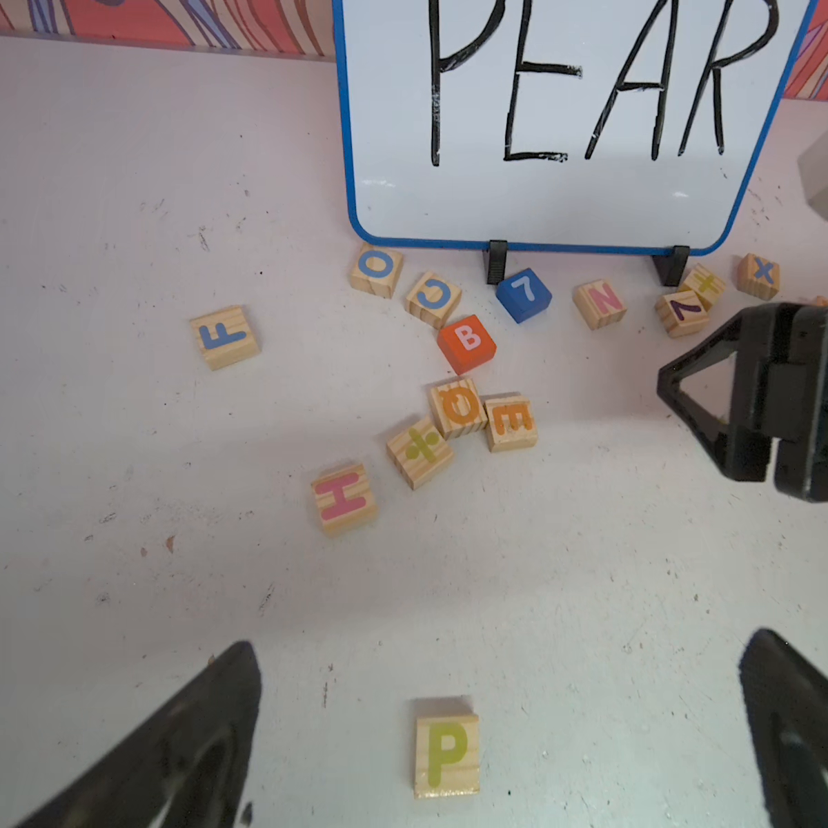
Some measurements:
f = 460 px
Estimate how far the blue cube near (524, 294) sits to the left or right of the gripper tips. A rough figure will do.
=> 3 cm to the right to line up with the blue cube near (524, 294).
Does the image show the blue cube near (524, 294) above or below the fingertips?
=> In the image, the blue cube near (524, 294) is above the fingertips.
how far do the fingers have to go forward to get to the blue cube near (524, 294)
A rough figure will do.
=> It's 27 cm.
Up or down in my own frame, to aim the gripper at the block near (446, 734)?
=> For pointing at the block near (446, 734), the required vertical shift in the gripper frame is down.
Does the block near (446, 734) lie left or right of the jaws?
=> Left, judging by the image.
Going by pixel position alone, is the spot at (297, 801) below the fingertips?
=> Yes.
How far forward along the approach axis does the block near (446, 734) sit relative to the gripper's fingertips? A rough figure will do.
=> 7 cm or so.
